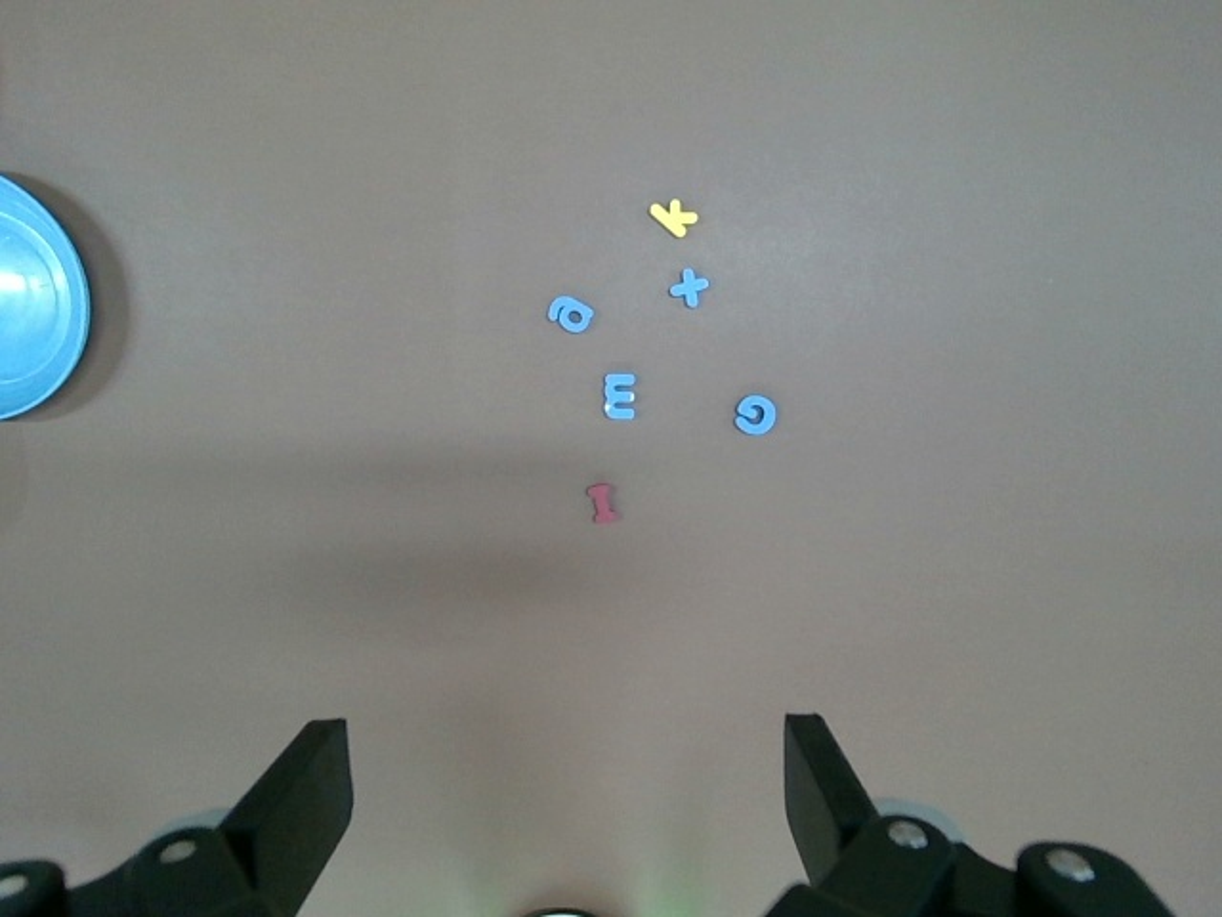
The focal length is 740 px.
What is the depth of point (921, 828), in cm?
10.4
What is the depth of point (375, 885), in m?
0.678
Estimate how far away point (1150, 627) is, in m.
0.627
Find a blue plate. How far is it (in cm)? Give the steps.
Position in the image: (44, 291)
Endpoints: (44, 209), (44, 400)
Apparent size = 400 - 209 = 191 px
Real size: about 14.7 cm
Distance = focal length * real size / apparent size = 740 * 14.7 / 191 = 57.0 cm
